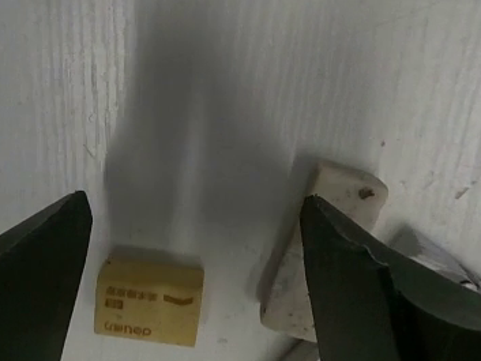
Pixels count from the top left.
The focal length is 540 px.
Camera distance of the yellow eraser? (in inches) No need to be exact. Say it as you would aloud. Six inches
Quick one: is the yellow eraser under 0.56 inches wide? No
